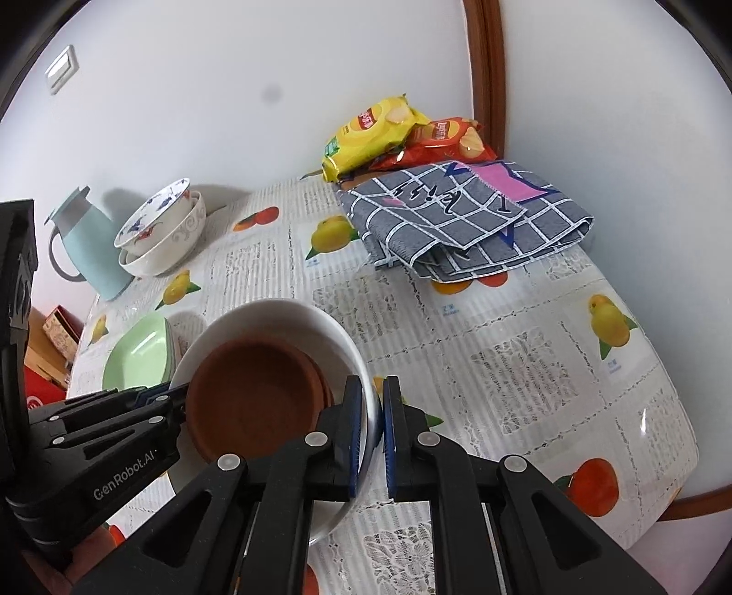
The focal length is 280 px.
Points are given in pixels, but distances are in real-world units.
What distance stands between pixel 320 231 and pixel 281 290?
100 millimetres

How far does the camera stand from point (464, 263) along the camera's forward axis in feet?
0.849

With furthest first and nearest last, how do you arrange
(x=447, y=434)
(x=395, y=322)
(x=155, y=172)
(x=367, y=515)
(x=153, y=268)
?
1. (x=155, y=172)
2. (x=153, y=268)
3. (x=395, y=322)
4. (x=447, y=434)
5. (x=367, y=515)

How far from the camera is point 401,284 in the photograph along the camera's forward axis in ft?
0.917

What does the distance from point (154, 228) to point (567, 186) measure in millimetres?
687

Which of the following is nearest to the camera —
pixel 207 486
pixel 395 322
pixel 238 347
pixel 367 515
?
pixel 207 486

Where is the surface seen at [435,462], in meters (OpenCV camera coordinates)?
(0.018, 0.042, 0.069)

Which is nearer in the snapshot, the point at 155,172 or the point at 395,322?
the point at 395,322

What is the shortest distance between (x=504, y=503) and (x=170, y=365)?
29.4 centimetres

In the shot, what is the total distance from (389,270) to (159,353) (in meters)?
0.294

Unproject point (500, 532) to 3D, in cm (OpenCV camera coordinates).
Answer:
(3.3, 5.7, 5.1)

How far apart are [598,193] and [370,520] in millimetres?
521

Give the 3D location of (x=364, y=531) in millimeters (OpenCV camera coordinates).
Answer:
(-5, 159, 160)

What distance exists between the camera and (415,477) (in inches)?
2.63

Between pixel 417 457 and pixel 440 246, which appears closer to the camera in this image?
pixel 417 457

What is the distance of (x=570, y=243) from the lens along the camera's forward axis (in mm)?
262

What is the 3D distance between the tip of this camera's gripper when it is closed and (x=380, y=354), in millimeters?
116

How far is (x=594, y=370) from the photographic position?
0.188m

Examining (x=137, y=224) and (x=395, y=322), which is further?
(x=137, y=224)

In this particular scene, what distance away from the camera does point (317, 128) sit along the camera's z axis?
1.465 ft

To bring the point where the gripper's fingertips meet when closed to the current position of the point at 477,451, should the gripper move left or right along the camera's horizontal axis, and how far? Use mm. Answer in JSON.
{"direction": "right", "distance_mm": 78}

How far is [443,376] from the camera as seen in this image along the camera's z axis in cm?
22.3

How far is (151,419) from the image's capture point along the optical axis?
8.2cm

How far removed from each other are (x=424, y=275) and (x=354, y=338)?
0.281 ft

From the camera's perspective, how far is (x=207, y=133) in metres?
0.380

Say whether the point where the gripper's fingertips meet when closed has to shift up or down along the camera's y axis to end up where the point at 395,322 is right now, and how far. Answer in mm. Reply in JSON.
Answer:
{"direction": "up", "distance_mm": 27}

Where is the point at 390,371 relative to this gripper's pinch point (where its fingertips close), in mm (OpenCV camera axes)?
(15, 13, 106)
